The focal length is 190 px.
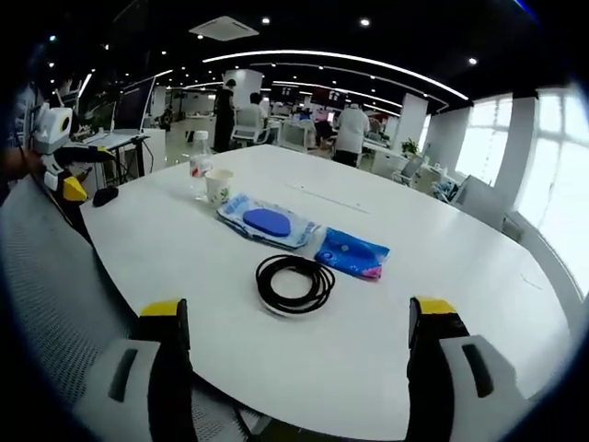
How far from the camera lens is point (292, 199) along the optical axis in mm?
570

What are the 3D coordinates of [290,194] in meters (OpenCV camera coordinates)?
(-0.024, -0.068, 0.594)

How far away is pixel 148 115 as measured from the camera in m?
3.739

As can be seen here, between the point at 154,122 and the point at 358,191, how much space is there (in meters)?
5.979

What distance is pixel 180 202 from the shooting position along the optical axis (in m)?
0.442

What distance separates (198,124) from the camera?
4337mm

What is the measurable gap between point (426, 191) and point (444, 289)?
9.107 feet

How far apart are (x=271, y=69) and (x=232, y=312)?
261.33 inches

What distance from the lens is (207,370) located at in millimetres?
148

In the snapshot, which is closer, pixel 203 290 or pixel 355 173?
pixel 203 290

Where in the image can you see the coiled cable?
[294,283]

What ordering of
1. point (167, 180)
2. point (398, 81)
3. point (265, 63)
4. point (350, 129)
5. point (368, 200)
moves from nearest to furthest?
point (167, 180)
point (368, 200)
point (350, 129)
point (398, 81)
point (265, 63)

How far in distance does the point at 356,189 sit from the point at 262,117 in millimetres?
2824

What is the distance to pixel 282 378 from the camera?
16.1 centimetres

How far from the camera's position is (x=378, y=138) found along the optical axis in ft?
16.349

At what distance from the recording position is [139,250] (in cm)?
27.0

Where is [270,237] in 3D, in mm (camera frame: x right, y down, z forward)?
(-56, 40, 383)

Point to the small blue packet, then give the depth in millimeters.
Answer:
(353, 251), 365 millimeters

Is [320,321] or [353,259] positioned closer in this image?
[320,321]
